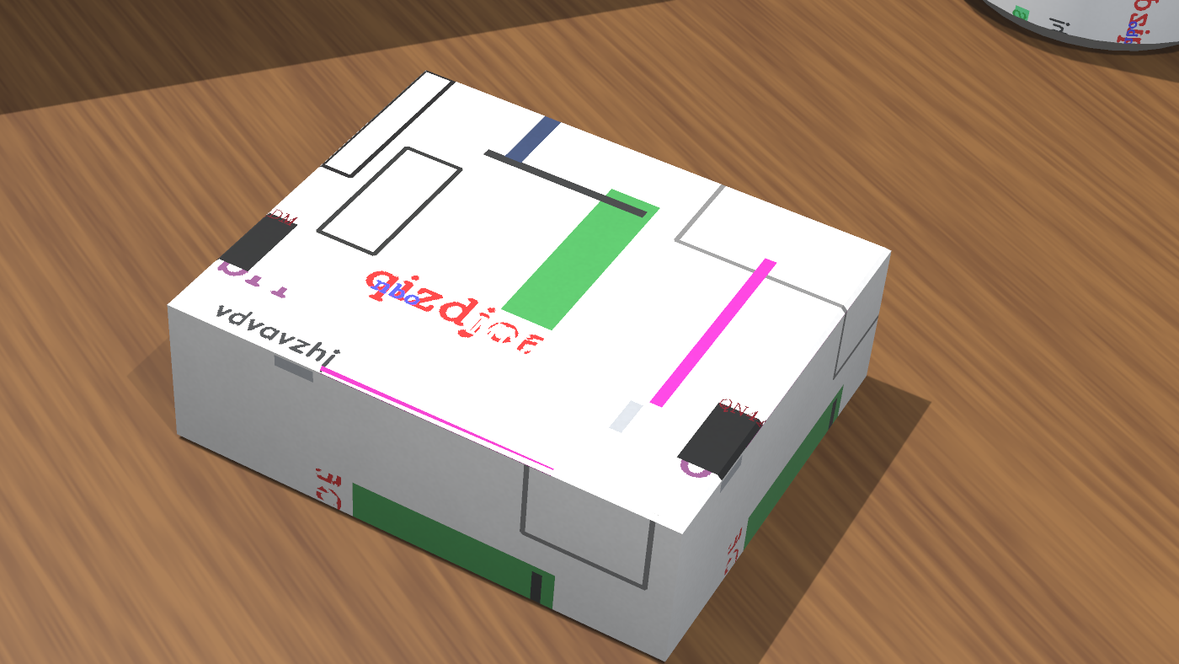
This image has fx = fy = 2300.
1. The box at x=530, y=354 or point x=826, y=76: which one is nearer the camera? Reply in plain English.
The box at x=530, y=354, by the look of it.
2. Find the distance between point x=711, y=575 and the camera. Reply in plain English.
Point x=711, y=575 sits about 0.362 m away.
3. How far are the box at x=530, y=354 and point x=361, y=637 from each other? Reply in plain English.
I'd say 0.051 m.
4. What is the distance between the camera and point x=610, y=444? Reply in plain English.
Maybe 0.349 m.
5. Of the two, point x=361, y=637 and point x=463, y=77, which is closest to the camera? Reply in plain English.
Going with point x=361, y=637.
